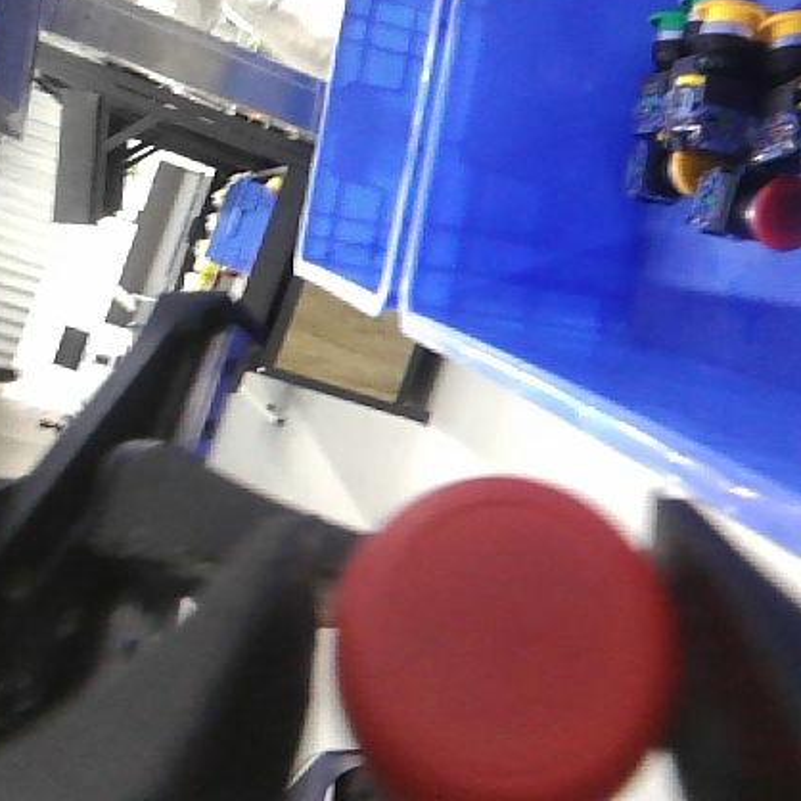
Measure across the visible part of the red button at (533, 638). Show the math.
Real size ≈ 3.3 cm
Edges: (338, 638), (673, 638)
Apparent size = 673 − 338 = 335 px
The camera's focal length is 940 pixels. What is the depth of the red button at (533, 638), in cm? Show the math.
Distance from the camera = focal length × real size / apparent size = 940 × 3.3 / 335 = 9.3 cm
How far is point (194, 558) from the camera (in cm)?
16.0
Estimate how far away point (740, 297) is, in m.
0.534
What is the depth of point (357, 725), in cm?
9.0
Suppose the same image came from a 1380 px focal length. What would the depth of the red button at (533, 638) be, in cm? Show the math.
Distance from the camera = focal length × real size / apparent size = 1380 × 3.3 / 335 = 13.6 cm
